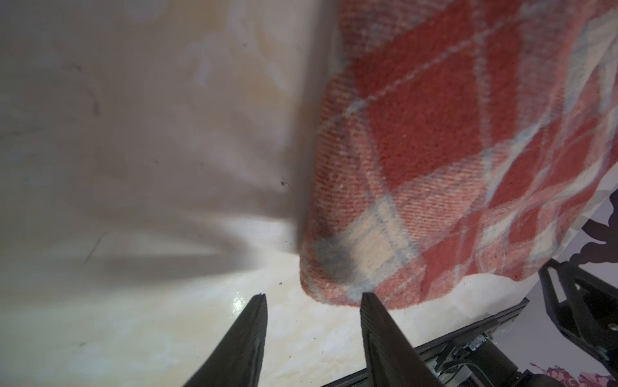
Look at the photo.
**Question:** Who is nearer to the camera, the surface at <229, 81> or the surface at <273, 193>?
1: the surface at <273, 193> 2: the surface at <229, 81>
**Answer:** 2

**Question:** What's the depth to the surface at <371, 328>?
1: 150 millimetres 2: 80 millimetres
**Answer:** 2

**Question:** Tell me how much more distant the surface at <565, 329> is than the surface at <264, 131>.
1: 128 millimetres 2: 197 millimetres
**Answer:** 2

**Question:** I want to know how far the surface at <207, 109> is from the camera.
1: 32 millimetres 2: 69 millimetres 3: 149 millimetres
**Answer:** 2

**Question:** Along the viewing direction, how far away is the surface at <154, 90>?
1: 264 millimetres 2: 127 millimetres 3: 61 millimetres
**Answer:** 3

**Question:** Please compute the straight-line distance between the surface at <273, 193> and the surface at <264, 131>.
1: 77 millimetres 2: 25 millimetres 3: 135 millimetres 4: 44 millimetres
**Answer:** 2

